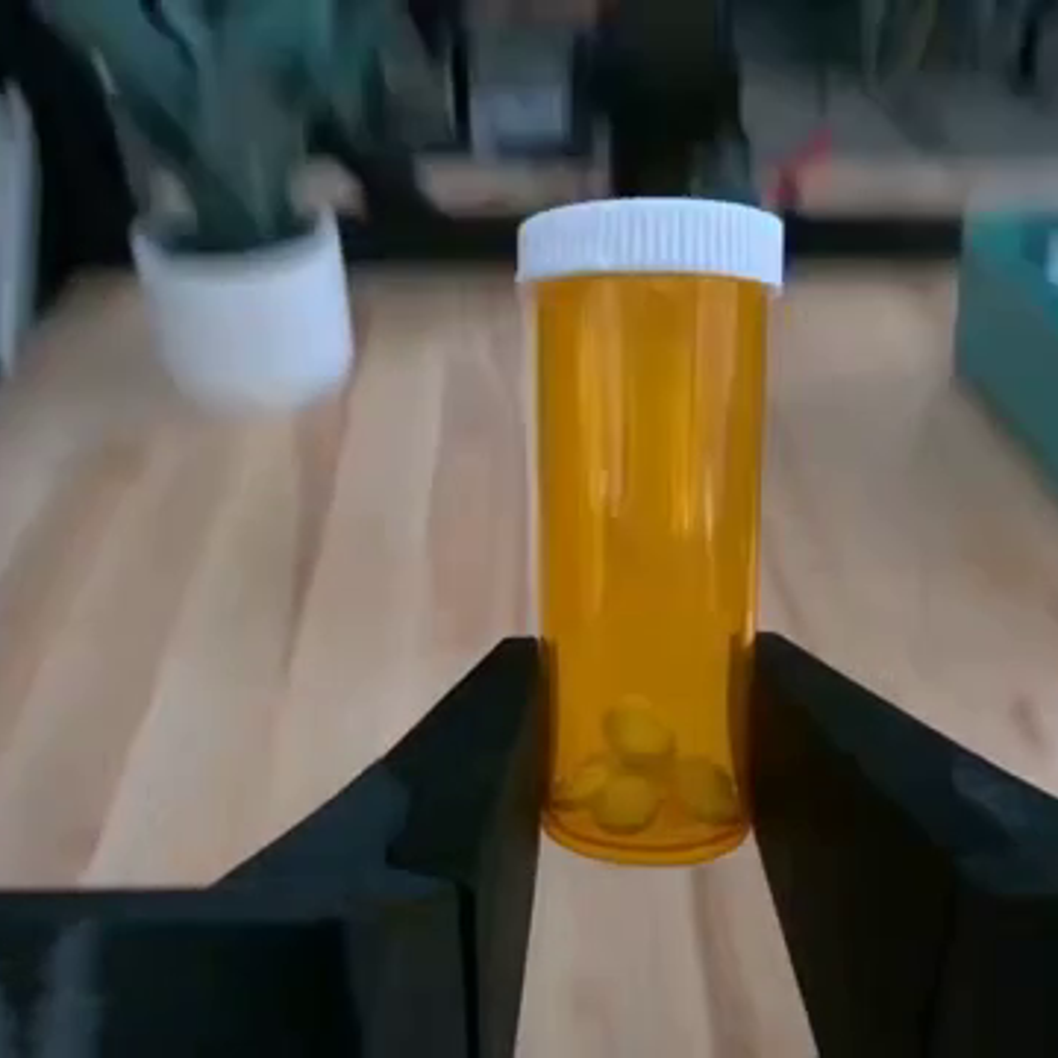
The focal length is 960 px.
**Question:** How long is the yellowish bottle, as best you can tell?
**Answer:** 0.063 m

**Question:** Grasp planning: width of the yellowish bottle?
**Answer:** 0.022 m

